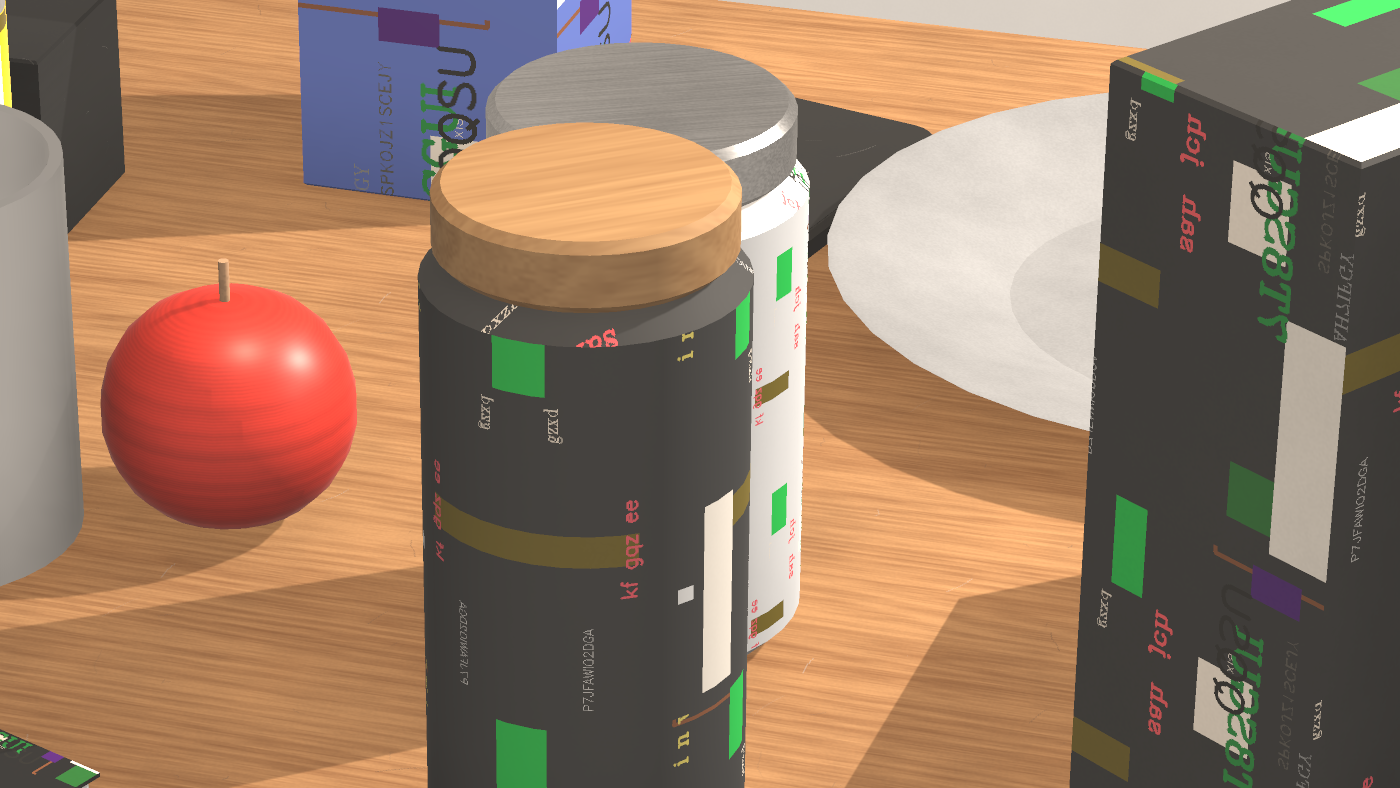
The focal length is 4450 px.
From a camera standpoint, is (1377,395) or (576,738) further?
(576,738)

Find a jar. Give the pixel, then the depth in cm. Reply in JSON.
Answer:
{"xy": [585, 462], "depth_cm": 85.6}

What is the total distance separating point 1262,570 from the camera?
778 millimetres

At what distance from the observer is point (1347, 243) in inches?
29.08

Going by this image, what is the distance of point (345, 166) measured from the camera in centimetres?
122.8

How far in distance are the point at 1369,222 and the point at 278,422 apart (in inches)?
14.08

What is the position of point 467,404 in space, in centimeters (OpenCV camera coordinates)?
(-4.5, 0.2, 86.1)

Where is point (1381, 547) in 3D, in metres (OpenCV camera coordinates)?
(0.119, 0.027, 0.773)

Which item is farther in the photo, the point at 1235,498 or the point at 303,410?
the point at 303,410

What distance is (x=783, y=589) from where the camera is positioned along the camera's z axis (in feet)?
3.28

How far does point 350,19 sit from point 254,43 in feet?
0.41

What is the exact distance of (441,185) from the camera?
863 millimetres

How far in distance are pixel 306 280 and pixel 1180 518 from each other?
1.432 feet

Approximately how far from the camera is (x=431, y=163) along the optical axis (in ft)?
4.00

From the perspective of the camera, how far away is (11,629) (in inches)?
39.88

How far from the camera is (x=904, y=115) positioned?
4.211ft

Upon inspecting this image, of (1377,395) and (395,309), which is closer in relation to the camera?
(1377,395)

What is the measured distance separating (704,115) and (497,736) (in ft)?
0.49
